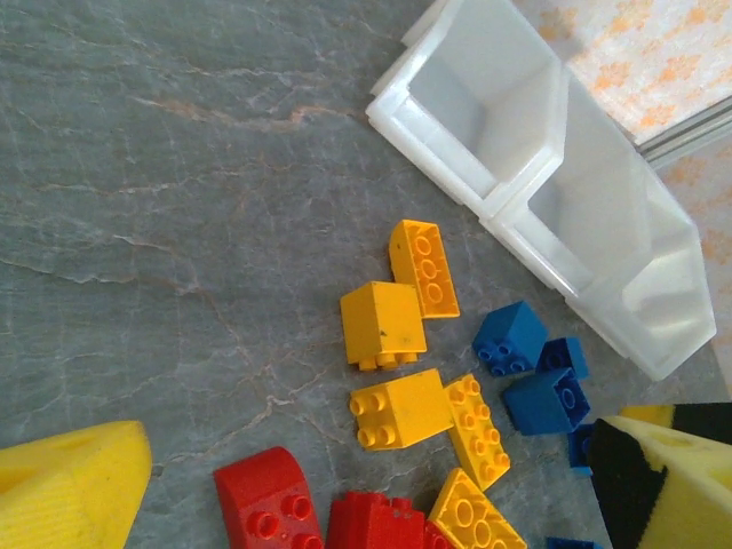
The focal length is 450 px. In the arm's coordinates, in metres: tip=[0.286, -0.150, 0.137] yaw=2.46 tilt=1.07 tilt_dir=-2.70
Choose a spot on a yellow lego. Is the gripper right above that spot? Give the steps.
Yellow lego: at (418, 256)
Spot straight below the gripper: (178, 469)
Gap right in the picture ≈ 0.121 m
Gap up in the picture ≈ 0.129 m
Picture right, in the arm's axes = (cos(yaw), sin(yaw)) = (cos(2.46), sin(2.46)) = (-0.777, 0.630)
Picture up, in the arm's axes = (-sin(yaw), cos(yaw)) = (-0.630, -0.777)
Move = gap right × picture right + gap up × picture up = 0.121 × (-0.777, 0.630) + 0.129 × (-0.630, -0.777) = (-0.175, -0.024) m
New position = tip + move = (0.286, -0.150) + (-0.175, -0.024) = (0.111, -0.174) m
Distance to move = √((-0.175)² + (-0.024)²) = 0.177 m
Lined up (within 0.02 m)? 0.177 ≥ 0.02, so no
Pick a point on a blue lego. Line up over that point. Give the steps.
Blue lego: at (509, 342)
Spot straight below the gripper: (178, 469)
Gap right in the picture ≈ 0.189 m
Gap up in the picture ≈ 0.083 m
Picture right, in the arm's axes = (cos(yaw), sin(yaw)) = (cos(2.46), sin(2.46)) = (-0.777, 0.630)
Picture up, in the arm's axes = (-sin(yaw), cos(yaw)) = (-0.630, -0.777)
Move = gap right × picture right + gap up × picture up = 0.189 × (-0.777, 0.630) + 0.083 × (-0.630, -0.777) = (-0.199, 0.055) m
New position = tip + move = (0.286, -0.150) + (-0.199, 0.055) = (0.087, -0.095) m
Distance to move = √((-0.199)² + 0.055²) = 0.206 m
Lined up to begin with (within 0.02 m)? 0.206 ≥ 0.02, so no
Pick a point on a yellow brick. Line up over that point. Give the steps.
Yellow brick: at (474, 435)
Spot straight below the gripper: (178, 469)
Gap right in the picture ≈ 0.170 m
Gap up in the picture ≈ 0.025 m
Picture right, in the arm's axes = (cos(yaw), sin(yaw)) = (cos(2.46), sin(2.46)) = (-0.777, 0.630)
Picture up, in the arm's axes = (-sin(yaw), cos(yaw)) = (-0.630, -0.777)
Move = gap right × picture right + gap up × picture up = 0.170 × (-0.777, 0.630) + 0.025 × (-0.630, -0.777) = (-0.148, 0.088) m
New position = tip + move = (0.286, -0.150) + (-0.148, 0.088) = (0.138, -0.062) m
Distance to move = √((-0.148)² + 0.088²) = 0.172 m
Lined up to begin with (within 0.02 m)? 0.172 ≥ 0.02, so no
